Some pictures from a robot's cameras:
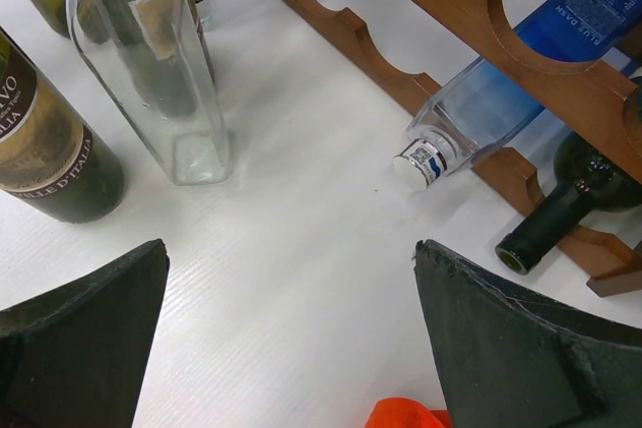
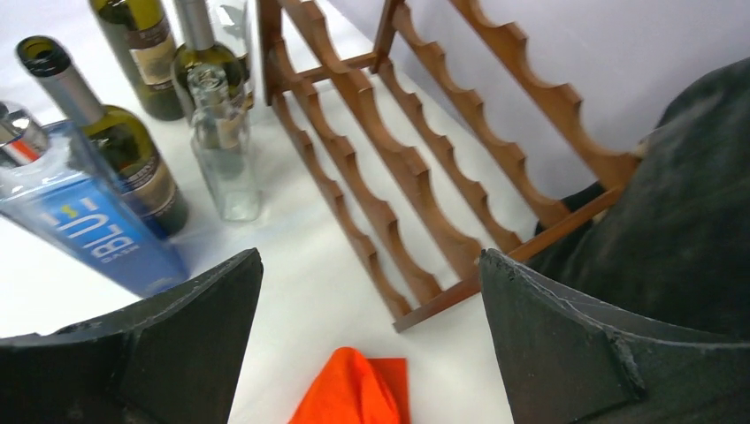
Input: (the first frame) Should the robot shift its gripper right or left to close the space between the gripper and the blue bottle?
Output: right
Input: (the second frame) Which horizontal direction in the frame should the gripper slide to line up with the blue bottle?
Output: left
